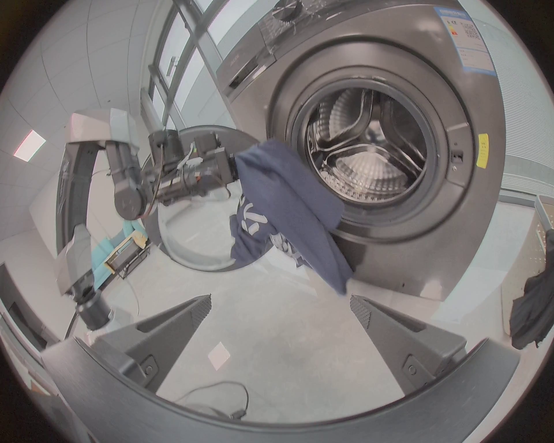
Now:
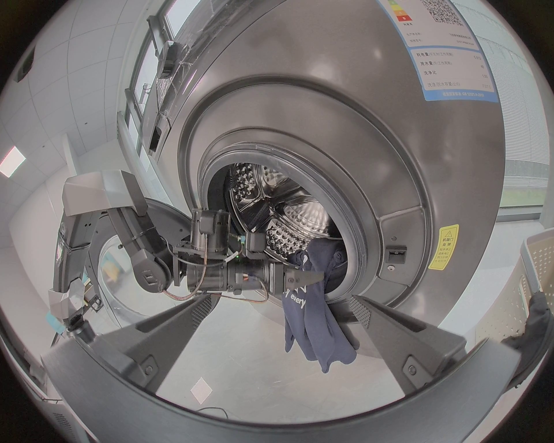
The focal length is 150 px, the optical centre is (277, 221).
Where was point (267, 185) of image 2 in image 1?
[321, 138]
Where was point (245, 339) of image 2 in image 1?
[292, 288]
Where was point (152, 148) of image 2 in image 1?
[233, 85]
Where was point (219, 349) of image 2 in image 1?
[264, 300]
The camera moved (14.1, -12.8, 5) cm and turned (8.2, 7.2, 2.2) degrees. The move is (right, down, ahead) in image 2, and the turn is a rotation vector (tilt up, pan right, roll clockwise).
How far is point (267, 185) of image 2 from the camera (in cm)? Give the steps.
In image 1: (321, 138)
Lens distortion: too large to triangulate
Depth by eye: about 59.1 cm
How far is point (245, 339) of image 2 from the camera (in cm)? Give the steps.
In image 1: (292, 288)
Lens distortion: too large to triangulate
Depth by eye: about 53.3 cm
